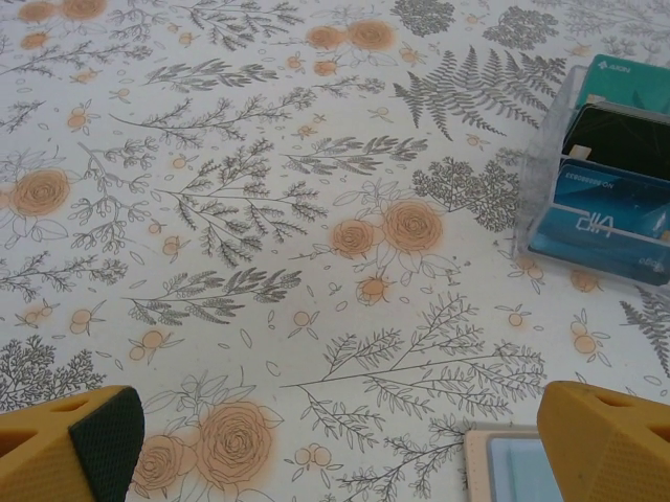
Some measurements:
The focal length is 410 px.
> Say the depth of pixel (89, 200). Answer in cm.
28.7 cm
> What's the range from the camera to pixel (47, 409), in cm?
7.9 cm
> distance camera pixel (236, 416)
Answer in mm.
229 mm
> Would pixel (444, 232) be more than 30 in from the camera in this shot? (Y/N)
N
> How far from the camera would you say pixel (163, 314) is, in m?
0.254 m
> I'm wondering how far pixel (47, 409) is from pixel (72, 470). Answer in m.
0.014 m
